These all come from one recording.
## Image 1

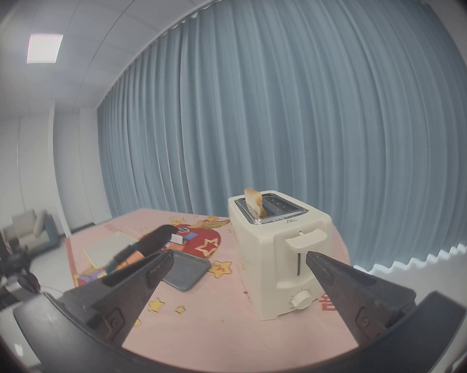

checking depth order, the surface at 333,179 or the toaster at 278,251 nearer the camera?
the toaster at 278,251
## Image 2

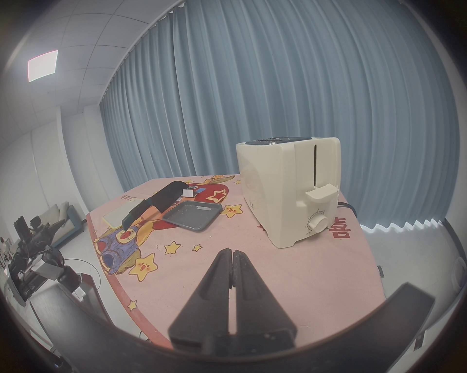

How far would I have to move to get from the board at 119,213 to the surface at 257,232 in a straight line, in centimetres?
~56.7 centimetres
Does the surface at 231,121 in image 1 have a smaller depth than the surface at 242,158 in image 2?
no
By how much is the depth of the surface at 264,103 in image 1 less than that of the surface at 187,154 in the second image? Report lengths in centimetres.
39.3 centimetres
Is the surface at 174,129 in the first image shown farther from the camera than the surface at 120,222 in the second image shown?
yes
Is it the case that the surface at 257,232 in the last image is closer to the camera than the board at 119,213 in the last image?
yes
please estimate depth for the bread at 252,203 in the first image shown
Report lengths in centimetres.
~23.5 centimetres
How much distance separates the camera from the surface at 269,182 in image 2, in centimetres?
~17.2 centimetres
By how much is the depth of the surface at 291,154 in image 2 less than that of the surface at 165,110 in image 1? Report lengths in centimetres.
117.3 centimetres
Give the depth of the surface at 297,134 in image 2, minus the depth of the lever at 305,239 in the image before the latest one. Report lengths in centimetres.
68.2 centimetres
